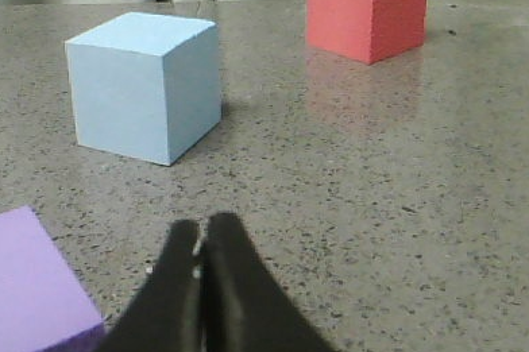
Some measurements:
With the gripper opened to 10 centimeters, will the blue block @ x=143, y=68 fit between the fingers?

Yes

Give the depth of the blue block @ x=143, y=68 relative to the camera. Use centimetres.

About 32.9 centimeters from the camera.

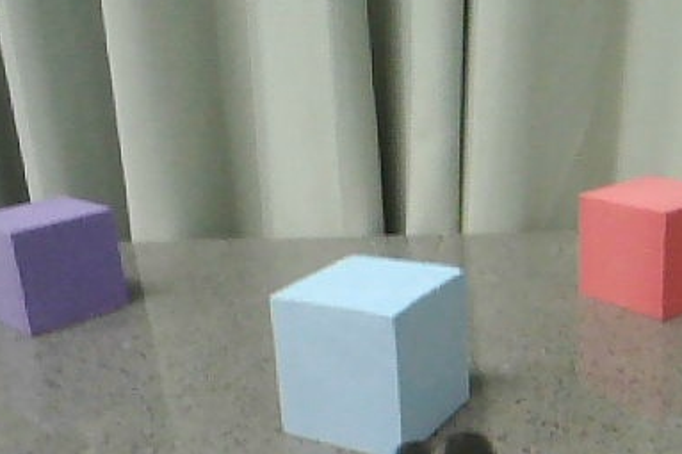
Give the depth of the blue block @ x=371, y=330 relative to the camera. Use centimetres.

About 33.8 centimeters from the camera.

